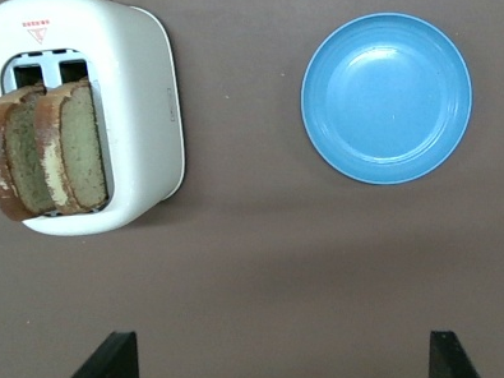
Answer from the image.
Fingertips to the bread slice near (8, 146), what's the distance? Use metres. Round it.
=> 0.33 m
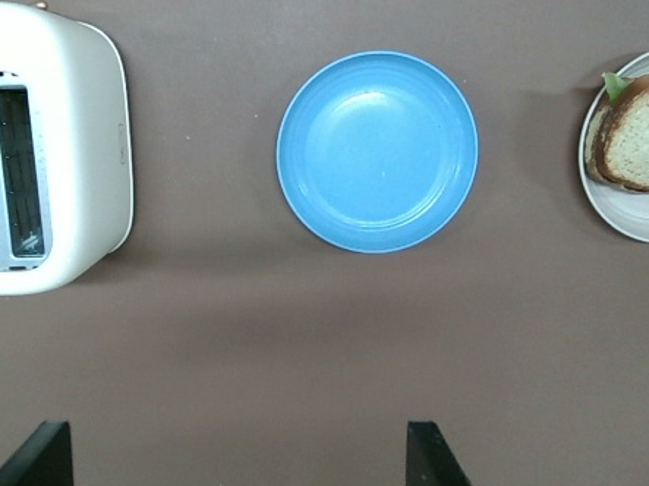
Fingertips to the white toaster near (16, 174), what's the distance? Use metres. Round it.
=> 0.37 m
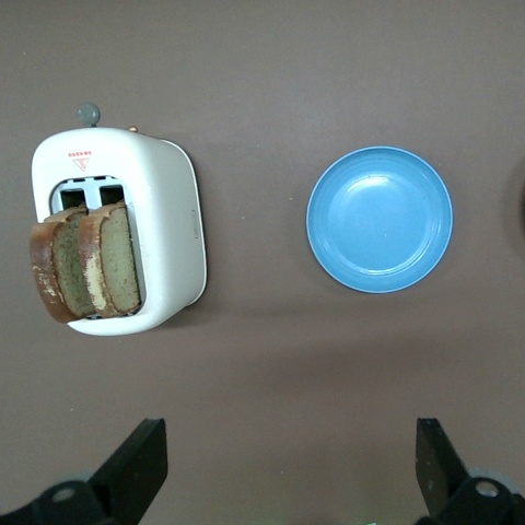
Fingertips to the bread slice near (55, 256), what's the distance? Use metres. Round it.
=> 0.33 m
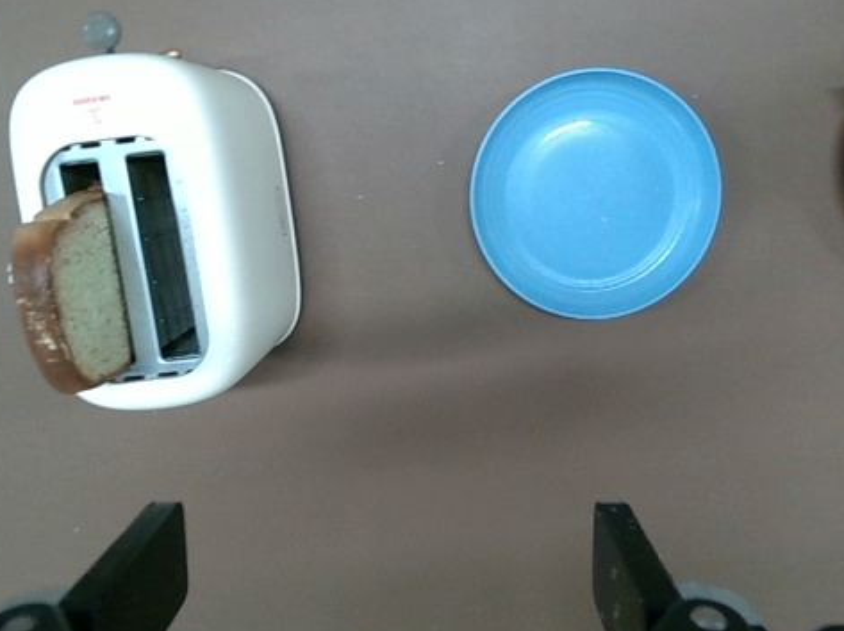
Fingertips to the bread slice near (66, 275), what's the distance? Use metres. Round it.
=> 0.28 m
